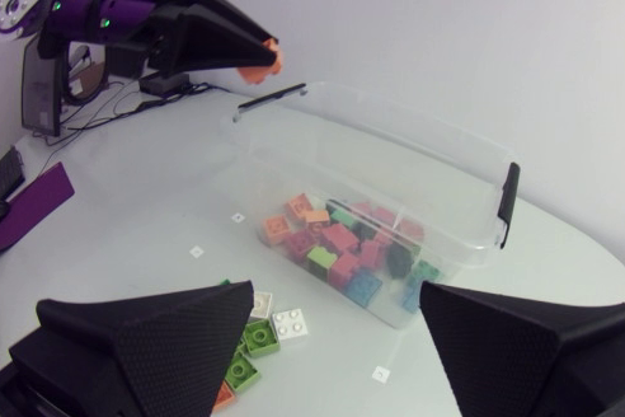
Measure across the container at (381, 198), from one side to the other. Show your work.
Actual span ≈ 24.1 cm
Edge pixels: (323, 286), (398, 105)
Apparent span = √((398 - 323)² + (286 - 105)²) = 196 px
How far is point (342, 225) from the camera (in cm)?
24.9
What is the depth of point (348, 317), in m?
0.315
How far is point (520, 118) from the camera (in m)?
0.459
